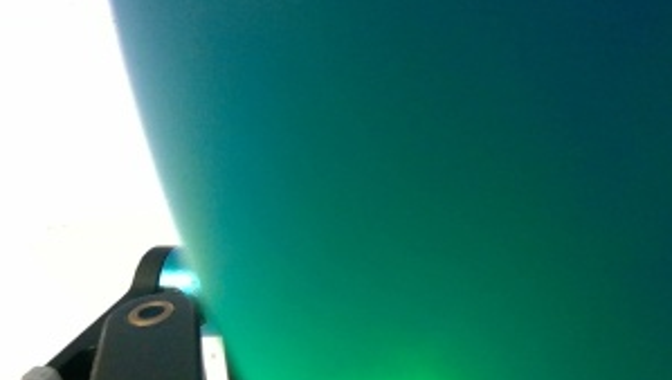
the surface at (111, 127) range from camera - 22.2 cm.
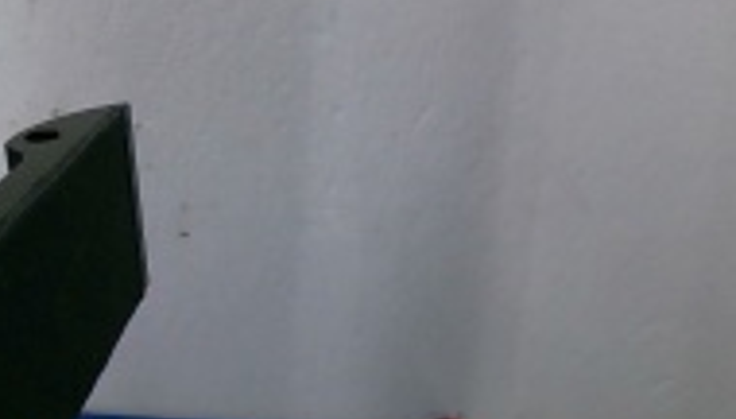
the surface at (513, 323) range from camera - 22.8 cm.
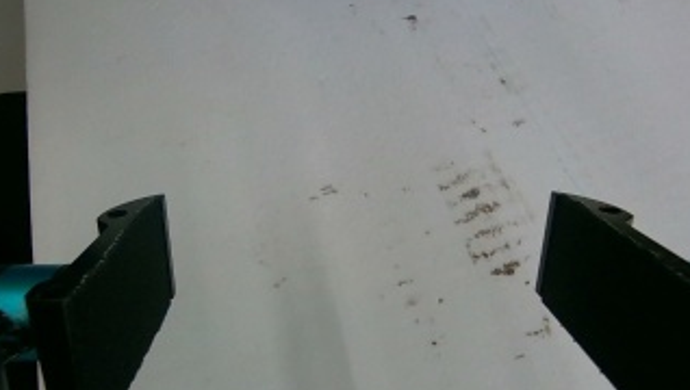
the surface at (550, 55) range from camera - 32.0 cm.
